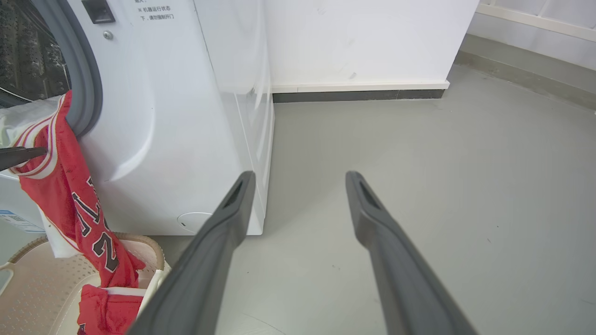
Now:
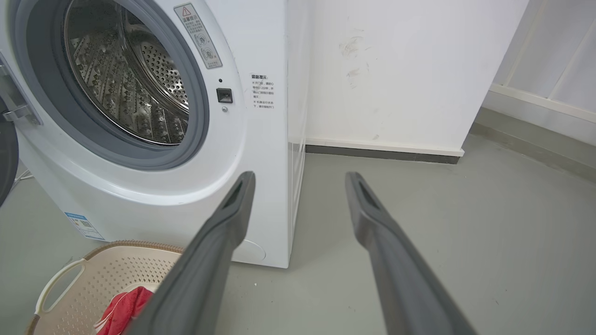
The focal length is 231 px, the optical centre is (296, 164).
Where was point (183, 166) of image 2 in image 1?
[92, 132]
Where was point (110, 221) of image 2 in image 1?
[40, 212]
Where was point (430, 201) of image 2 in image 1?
[415, 141]
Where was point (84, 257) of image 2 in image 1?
[10, 261]
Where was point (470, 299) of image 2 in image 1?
[461, 242]
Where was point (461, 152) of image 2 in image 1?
[446, 84]
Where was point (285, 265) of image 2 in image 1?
[258, 232]
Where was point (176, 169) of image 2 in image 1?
[84, 138]
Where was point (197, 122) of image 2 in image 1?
[77, 63]
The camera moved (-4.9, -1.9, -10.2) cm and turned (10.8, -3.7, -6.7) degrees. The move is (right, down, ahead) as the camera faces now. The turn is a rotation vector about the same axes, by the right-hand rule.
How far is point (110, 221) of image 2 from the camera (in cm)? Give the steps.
Match in image 1: (40, 212)
Lens distortion: too large to triangulate
Depth ≈ 57.3 cm
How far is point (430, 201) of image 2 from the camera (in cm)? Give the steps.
Match in image 1: (415, 141)
Lens distortion: small
Without the rotation = (415, 141) rotated by (-10.8, 3.7, 6.7) degrees = (435, 200)
Parallax in x = 435 - 430 = 5 px, too small to triangulate
Depth ≈ 83.0 cm
